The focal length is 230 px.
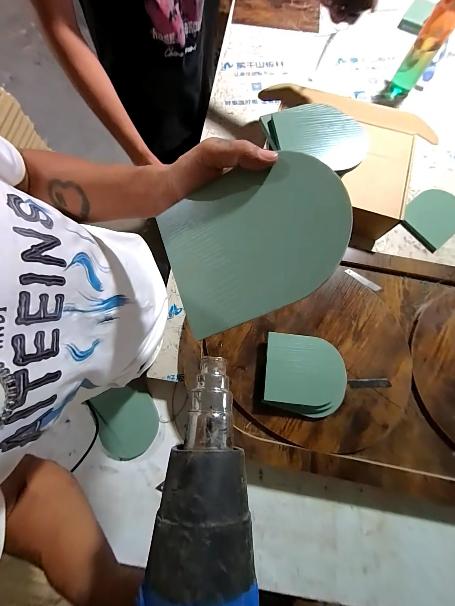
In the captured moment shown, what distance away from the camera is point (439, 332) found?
576mm

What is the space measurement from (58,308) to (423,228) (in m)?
0.879

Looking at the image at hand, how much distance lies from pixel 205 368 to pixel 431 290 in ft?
2.295

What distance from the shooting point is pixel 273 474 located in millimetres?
585

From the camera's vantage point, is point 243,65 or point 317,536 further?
point 243,65

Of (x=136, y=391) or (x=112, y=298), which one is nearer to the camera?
(x=112, y=298)

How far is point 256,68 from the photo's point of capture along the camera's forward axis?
32.73 inches

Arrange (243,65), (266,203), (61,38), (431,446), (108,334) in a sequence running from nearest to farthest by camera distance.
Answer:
(266,203) < (108,334) < (61,38) < (431,446) < (243,65)

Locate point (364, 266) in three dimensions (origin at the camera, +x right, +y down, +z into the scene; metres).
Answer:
(0.366, -0.098, 0.626)

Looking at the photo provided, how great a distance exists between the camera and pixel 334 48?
851mm

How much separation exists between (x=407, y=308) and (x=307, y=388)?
0.354 m

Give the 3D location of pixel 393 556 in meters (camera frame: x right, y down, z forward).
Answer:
(0.375, 0.571, 0.527)

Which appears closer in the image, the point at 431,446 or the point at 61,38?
the point at 61,38

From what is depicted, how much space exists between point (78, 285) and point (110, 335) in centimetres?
9.5

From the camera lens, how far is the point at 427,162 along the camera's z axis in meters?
0.730

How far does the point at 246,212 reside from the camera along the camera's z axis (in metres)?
0.227

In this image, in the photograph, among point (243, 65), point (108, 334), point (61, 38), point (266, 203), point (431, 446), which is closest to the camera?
point (266, 203)

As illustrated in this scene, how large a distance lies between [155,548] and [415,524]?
719 mm

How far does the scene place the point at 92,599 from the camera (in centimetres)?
22.7

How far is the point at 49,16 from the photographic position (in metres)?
0.415

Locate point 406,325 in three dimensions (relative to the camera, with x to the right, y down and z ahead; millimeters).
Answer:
(455, 58, 594)

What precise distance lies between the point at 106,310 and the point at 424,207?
0.878 metres

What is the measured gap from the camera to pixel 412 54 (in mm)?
719
